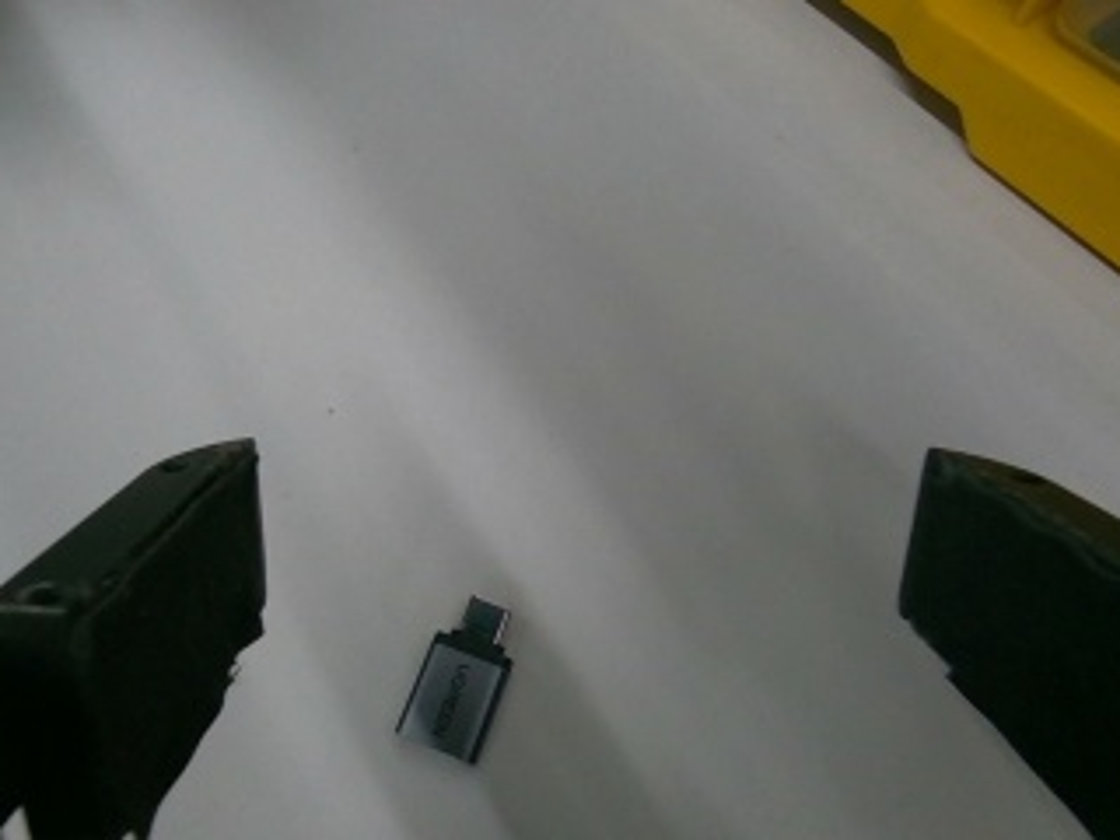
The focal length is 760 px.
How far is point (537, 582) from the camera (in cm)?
14.3
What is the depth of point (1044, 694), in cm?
7.0
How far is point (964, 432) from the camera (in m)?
0.151
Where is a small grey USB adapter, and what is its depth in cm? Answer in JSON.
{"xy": [467, 666], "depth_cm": 13.0}
